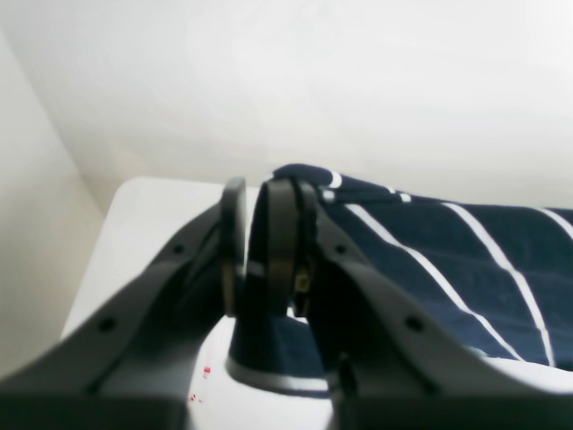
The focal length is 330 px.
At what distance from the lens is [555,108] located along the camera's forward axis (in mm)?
517

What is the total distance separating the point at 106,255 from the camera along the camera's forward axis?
54.1 cm

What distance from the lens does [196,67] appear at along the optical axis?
0.47 meters

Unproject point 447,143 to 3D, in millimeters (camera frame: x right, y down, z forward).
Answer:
(272, -122, 570)

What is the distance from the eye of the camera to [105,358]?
5.4 centimetres

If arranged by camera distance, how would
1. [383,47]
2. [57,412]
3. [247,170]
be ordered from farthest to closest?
[247,170] > [383,47] > [57,412]

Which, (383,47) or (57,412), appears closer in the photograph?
(57,412)

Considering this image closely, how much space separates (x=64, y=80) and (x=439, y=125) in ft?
1.99

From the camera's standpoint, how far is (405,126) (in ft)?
1.79

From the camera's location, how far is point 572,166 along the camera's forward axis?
0.60 meters

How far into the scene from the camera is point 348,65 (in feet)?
1.54

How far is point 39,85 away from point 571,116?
84.3 cm

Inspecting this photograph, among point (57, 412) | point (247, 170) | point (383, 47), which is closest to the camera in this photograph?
point (57, 412)

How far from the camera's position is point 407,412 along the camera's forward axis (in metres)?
0.04

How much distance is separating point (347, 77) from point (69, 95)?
17.63 inches

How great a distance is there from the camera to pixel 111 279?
1.697 feet

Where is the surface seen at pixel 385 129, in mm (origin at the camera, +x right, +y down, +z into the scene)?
(162, -141, 552)

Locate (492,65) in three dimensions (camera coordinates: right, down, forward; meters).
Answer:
(0.284, -0.207, 0.469)

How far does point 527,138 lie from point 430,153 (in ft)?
0.49

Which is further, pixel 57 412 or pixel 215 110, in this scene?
pixel 215 110

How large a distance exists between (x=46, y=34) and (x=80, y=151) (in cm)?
21.6

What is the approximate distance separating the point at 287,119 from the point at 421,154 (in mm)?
245
